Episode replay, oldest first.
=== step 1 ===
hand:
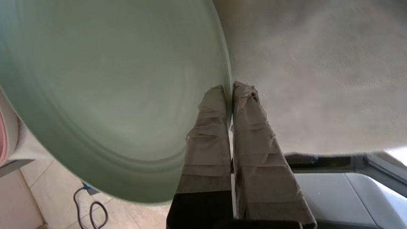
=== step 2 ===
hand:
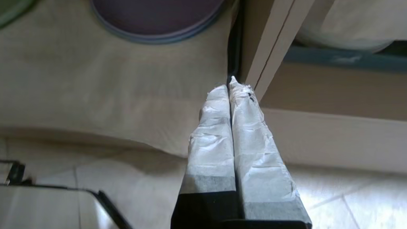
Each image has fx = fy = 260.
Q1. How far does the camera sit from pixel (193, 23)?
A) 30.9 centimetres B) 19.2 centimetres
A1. A

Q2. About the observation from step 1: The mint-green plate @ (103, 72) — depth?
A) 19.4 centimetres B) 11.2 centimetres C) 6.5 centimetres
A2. A

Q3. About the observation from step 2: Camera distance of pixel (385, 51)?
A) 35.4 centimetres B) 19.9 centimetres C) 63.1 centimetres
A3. A

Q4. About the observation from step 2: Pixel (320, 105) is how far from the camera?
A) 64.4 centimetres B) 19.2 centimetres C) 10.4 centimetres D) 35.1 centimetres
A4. D

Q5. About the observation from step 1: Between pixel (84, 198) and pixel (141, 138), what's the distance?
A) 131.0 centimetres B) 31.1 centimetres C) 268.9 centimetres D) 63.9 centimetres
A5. A

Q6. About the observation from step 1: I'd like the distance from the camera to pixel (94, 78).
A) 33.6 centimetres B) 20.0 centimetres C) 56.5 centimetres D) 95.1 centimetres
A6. B

